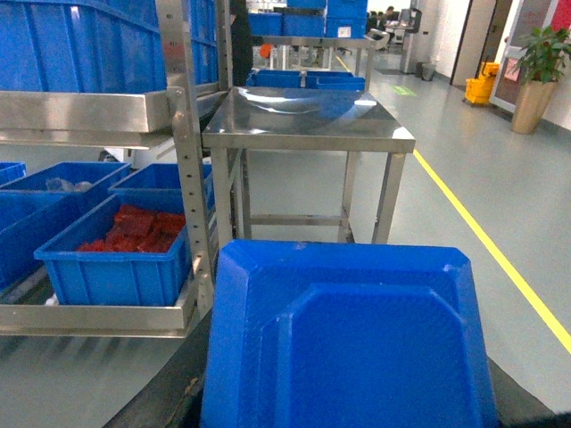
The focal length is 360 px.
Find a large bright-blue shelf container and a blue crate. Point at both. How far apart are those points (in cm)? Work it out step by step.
Large bright-blue shelf container: pixel (334, 334), depth ~ 6.3 cm
Blue crate: pixel (86, 278), depth ~ 95.3 cm
Offset across the image ~ 56.7 cm
Depth offset = 95.3 - 6.3 = 89.0 cm
Distance = sqrt(offset across the image**2 + depth offset**2) = sqrt(56.7**2 + 89.0**2) = 105.5 cm
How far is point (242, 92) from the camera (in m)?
1.356
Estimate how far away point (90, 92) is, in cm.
67.7
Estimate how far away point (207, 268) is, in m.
1.062
